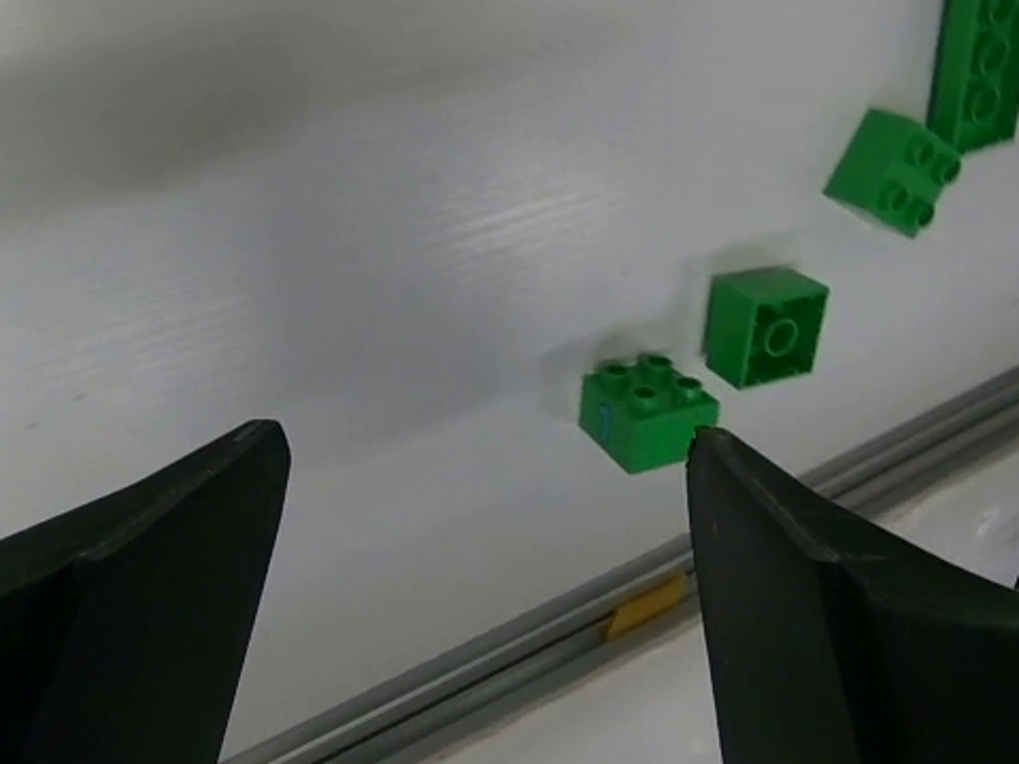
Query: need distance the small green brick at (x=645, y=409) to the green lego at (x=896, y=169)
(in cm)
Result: 11 cm
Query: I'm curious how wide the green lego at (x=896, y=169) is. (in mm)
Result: 34 mm
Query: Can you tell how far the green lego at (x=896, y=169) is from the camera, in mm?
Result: 265 mm
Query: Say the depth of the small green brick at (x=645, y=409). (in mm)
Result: 251 mm
